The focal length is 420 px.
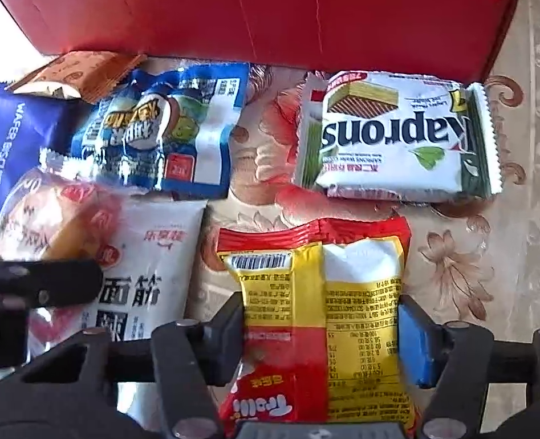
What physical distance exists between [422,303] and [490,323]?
31mm

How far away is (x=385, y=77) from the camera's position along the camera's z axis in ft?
0.586

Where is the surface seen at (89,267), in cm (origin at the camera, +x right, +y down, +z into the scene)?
(-7.2, 1.9, 15.7)

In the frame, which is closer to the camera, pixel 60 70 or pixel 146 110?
pixel 146 110

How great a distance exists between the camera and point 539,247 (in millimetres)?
158

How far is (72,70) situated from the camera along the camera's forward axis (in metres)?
0.212

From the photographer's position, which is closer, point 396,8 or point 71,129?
point 396,8

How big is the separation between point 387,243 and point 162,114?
122 mm

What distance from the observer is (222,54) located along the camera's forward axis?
0.212 meters

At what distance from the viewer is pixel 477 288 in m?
0.158

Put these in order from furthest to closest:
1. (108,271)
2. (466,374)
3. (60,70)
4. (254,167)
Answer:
(60,70), (254,167), (108,271), (466,374)

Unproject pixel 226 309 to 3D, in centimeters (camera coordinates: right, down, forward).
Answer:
(-1.3, 2.7, 12.4)

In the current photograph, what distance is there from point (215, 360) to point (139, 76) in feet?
0.552

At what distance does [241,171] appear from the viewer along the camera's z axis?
0.194 meters

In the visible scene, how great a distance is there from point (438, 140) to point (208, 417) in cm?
14.5

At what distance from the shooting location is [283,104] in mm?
204

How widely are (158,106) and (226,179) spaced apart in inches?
2.01

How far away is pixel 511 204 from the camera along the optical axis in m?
0.167

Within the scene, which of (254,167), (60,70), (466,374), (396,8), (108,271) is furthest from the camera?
(60,70)

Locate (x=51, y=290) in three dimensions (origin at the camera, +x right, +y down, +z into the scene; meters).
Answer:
(-0.078, 0.025, 0.134)

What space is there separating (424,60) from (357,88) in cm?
3.4

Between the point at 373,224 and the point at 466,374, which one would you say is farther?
the point at 373,224

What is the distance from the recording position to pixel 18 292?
0.116m
